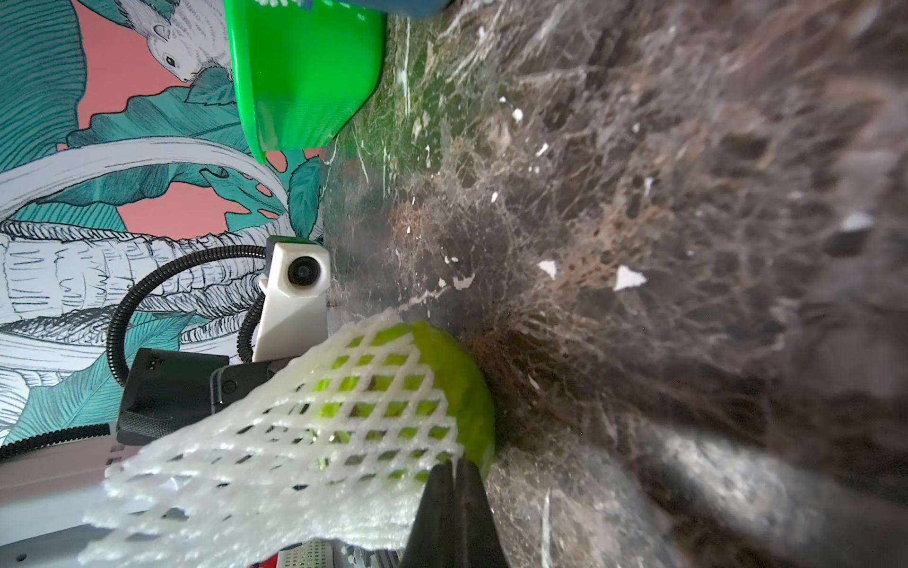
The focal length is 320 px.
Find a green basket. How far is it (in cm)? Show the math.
Pixel: (307, 56)
Endpoints: (234, 81), (377, 81)
Size in pixels = 377 - 234 = 143 px
Physical size ≈ 9.9 cm
Depth = focal length × physical size / size in pixels = 320 × 9.9 / 143 = 22.2 cm
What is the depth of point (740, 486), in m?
0.065
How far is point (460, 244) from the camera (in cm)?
16.1
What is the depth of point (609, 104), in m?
0.086
